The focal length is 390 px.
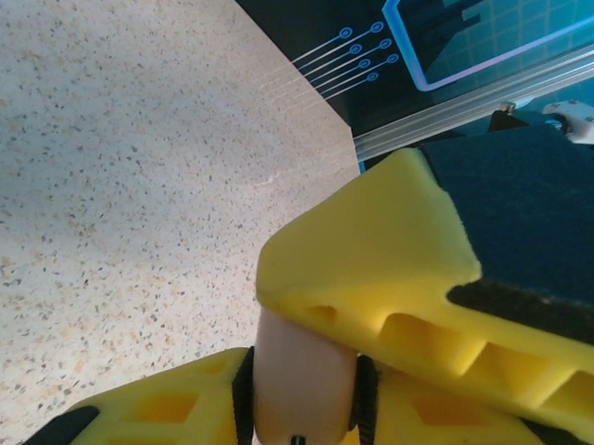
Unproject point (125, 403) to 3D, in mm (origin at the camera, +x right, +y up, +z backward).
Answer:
(-29, -30, -65)

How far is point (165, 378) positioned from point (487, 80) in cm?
74.0

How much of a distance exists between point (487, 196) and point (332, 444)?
0.057 metres

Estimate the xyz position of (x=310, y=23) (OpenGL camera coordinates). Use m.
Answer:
(0.018, 0.257, -0.501)

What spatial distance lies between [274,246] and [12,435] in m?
0.150

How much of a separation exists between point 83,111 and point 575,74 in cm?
72.4

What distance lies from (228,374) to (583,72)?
2.538 ft

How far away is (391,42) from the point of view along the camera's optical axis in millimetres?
552

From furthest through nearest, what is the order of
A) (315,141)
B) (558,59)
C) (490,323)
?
(558,59) > (315,141) > (490,323)

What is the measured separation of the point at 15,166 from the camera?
0.585ft

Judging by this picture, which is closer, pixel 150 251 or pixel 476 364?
pixel 476 364

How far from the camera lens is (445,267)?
50mm

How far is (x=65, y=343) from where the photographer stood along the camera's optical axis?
17.5cm

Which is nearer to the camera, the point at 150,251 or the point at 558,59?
the point at 150,251

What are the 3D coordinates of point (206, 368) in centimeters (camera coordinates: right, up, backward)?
(-1.8, -2.9, -7.8)

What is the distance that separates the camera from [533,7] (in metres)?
0.529

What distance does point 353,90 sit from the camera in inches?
25.31

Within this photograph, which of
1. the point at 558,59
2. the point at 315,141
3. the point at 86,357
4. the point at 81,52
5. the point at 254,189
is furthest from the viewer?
the point at 558,59

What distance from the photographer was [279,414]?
0.248 ft

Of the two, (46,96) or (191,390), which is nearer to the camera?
(191,390)

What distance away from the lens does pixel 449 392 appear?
65 mm

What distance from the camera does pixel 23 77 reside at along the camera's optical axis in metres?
0.194

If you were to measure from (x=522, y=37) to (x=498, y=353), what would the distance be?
2.219 ft
